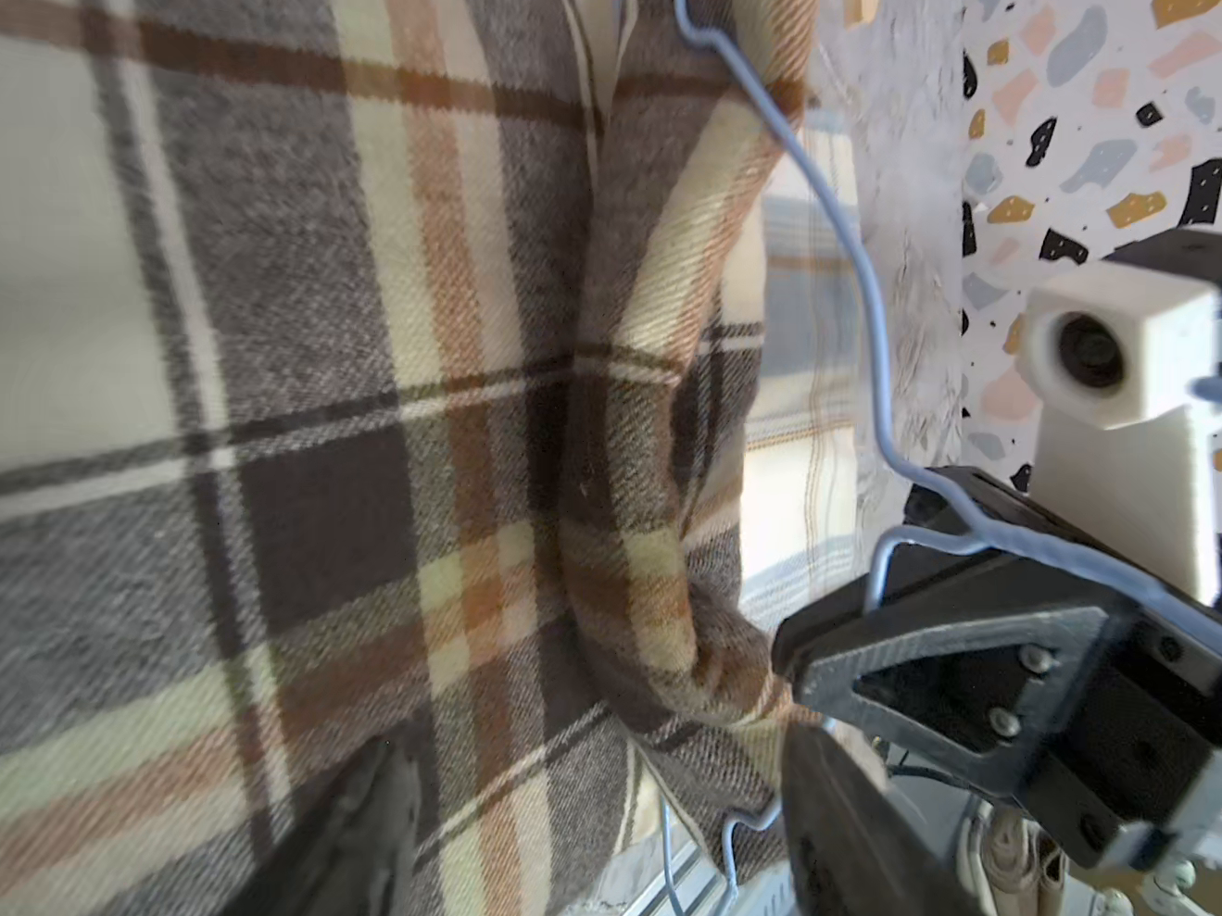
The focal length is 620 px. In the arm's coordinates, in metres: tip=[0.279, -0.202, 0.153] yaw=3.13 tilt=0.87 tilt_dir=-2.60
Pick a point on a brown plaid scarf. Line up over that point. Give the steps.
Brown plaid scarf: pixel (245, 345)
Where the gripper would land: (333, 597)
Gap right in the image ≈ -0.020 m
Gap up in the image ≈ 0.062 m
Image right, in the arm's axes = (cos(yaw), sin(yaw)) = (cos(3.13), sin(3.13)) = (-1.000, 0.012)
Image up, in the arm's axes = (-sin(yaw), cos(yaw)) = (-0.012, -1.000)
Move = gap right × image right + gap up × image up = -0.020 × (-1.000, 0.012) + 0.062 × (-0.012, -1.000) = (0.019, -0.062) m
Target = tip + move = (0.279, -0.202) + (0.019, -0.062) = (0.298, -0.264) m
Distance to move = √(0.019² + (-0.062)²) = 0.065 m
Already lined up (within 0.02 m)? 0.065 ≥ 0.02, so no
